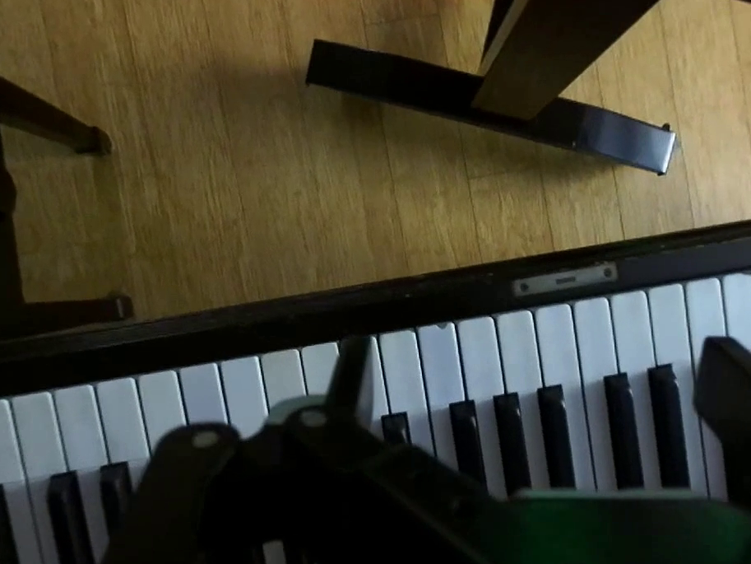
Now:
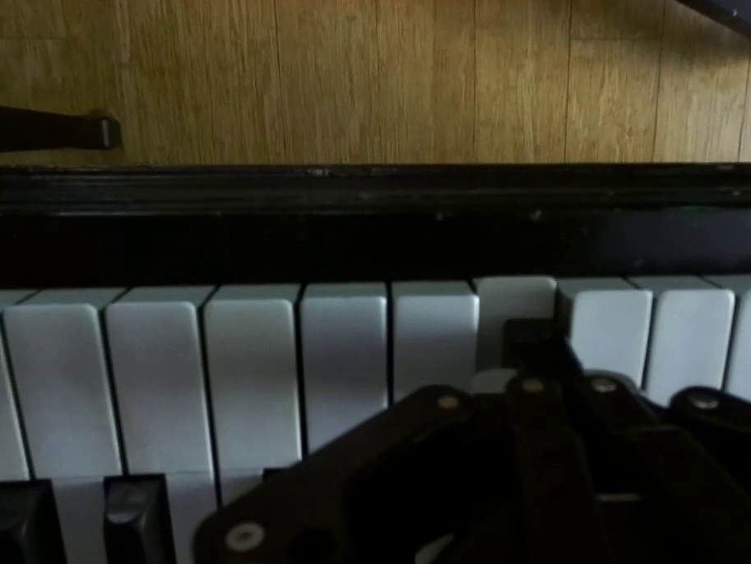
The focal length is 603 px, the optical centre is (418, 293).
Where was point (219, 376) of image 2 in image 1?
[147, 410]
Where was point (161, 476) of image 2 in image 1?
[125, 462]
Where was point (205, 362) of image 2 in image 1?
[140, 405]
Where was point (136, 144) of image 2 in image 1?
[144, 313]
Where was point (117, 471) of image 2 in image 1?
[105, 463]
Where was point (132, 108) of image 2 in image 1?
[139, 286]
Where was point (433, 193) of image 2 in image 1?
[244, 315]
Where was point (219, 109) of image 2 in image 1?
[206, 276]
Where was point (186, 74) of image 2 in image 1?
[178, 254]
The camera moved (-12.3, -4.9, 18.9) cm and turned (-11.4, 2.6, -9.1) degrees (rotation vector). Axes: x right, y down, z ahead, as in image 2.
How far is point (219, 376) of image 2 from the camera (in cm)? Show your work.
Match in image 1: (147, 410)
Lens distortion: small
With the camera's turn undone = (147, 410) rotated by (11.4, -2.6, 9.1) degrees = (111, 244)
Parallax in y = 244 - 376 = -132 px
Pixels from centre = 244 - 293 = -49 px
Depth = (focal length * move down - pixels from centre * move ahead) / parallax = (603 * (-4.9) - (-49) * 18.9) / (-132) = (-2954.7 - (-926.1)) / (-132) = -2028.6 / (-132) = 15.4 cm
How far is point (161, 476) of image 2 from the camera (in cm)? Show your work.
Match in image 1: (125, 462)
Lens distortion: small
With the camera's turn undone = (125, 462) rotated by (11.4, -2.6, 9.1) degrees = (85, 291)
Parallax in y = 291 - 476 = -185 px
Pixels from centre = 291 - 293 = -2 px
Depth = (focal length * move down - pixels from centre * move ahead) / parallax = (603 * (-4.9) - (-2) * 18.9) / (-185) = (-2954.7 - (-37.8)) / (-185) = -2916.9 / (-185) = 15.8 cm
